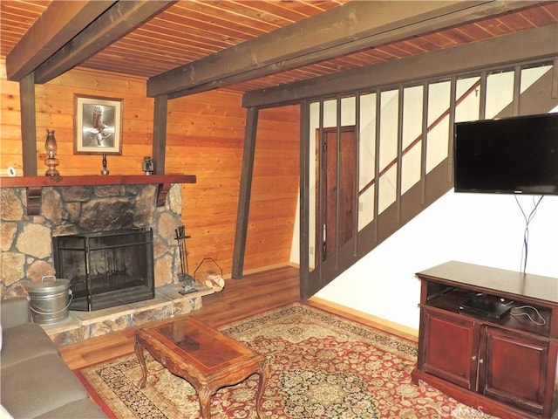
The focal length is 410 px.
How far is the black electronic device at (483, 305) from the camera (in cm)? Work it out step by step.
Opposite edges: (463, 302), (508, 312)
Actual span: about 31.0 cm
Apparent span = sqrt((508 - 463)^2 + (312 - 302)^2) = 46 px
Depth = focal length * actual span / apparent span = 410 * 31.0 / 46 = 276.3 cm
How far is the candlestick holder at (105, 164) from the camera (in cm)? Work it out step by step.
Opposite edges: (105, 153), (105, 175)
Actual span: about 21.0 cm
Apparent span = 175 - 153 = 22 px
Depth = focal length * actual span / apparent span = 410 * 21.0 / 22 = 391.4 cm
